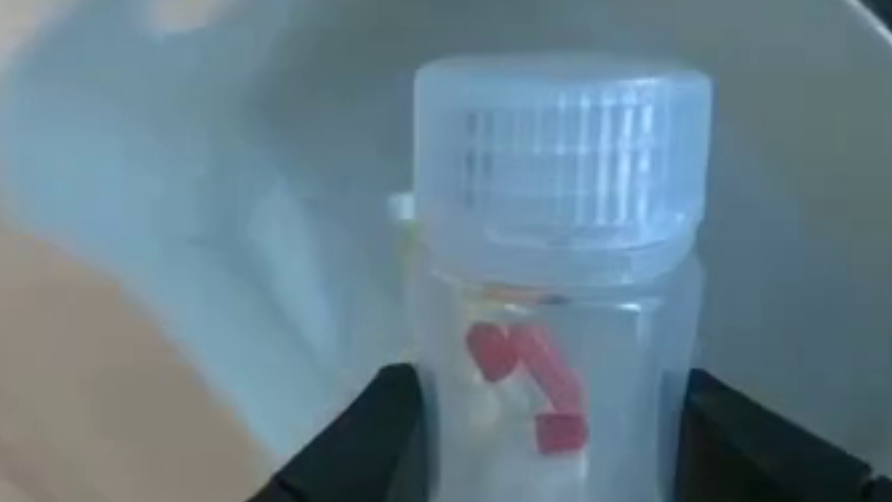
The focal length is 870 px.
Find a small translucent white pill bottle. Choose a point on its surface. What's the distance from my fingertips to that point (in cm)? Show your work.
Where the fingertips would meet: at (556, 402), depth: about 10.9 cm
Small translucent white pill bottle: at (559, 134), depth: about 8.4 cm
Ahead = object depth - fingertip depth = 8.4 - 10.9 = -2.5 cm
Right of the fingertips: about -0.2 cm
Down from the fingertips: about -3.0 cm
Distance = sqrt(ahead^2 + right^2 + down^2) = sqrt((-2.5)^2 + (-0.2)^2 + (-3.0)^2) = 3.9 cm
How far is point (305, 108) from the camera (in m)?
0.234
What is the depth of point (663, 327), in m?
0.091
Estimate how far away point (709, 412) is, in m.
0.090
